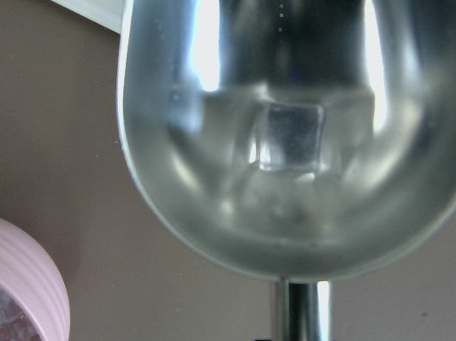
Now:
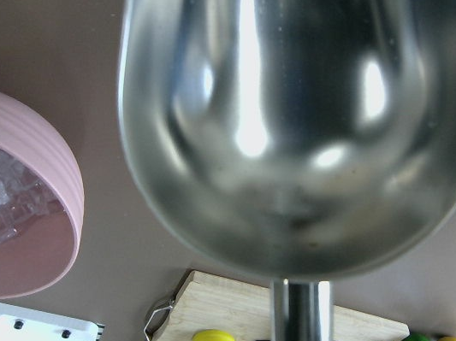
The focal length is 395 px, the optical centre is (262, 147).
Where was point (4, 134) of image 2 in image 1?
out of view
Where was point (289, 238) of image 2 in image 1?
moved
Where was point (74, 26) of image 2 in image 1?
[79, 153]
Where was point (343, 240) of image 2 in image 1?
moved
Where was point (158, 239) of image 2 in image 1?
out of view
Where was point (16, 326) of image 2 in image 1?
out of view
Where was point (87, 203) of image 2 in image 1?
[75, 340]
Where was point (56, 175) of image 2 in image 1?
[39, 305]
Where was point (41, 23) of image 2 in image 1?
[49, 151]
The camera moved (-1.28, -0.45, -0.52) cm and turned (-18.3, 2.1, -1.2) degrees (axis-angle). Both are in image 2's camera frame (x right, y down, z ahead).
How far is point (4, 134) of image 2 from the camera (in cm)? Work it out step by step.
Match in image 1: out of view, so can't triangulate
Estimated depth ≈ 25.7 cm
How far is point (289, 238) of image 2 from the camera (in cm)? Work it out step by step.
Match in image 1: it moved, so can't triangulate
Estimated depth ≈ 13.4 cm
